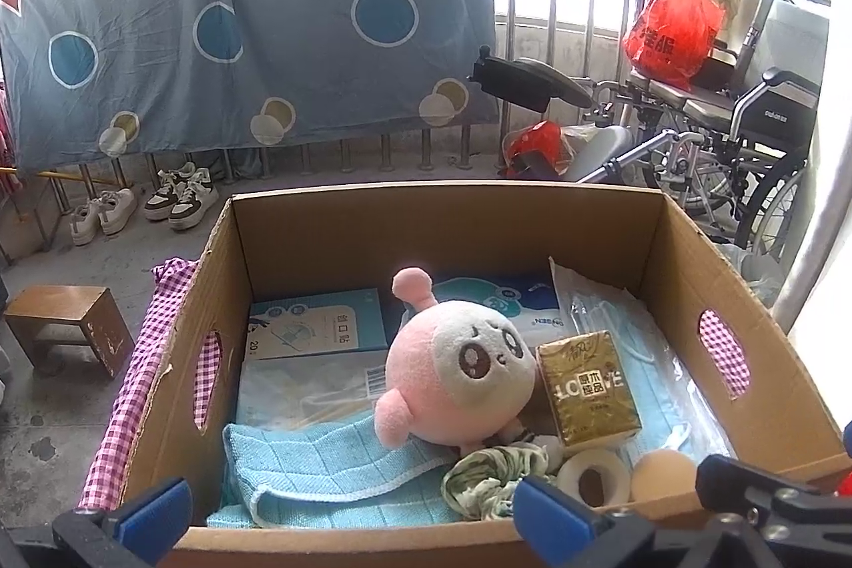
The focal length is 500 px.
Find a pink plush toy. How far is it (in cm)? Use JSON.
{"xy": [461, 371], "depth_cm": 26.8}
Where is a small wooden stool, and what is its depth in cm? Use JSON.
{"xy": [39, 308], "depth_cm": 103.6}
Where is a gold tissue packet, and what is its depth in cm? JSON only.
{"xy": [594, 410], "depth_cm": 28.0}
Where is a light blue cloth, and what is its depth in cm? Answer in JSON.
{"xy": [327, 476], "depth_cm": 27.7}
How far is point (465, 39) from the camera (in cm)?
137.5
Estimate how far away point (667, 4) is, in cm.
86.1
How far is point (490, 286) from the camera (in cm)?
39.9
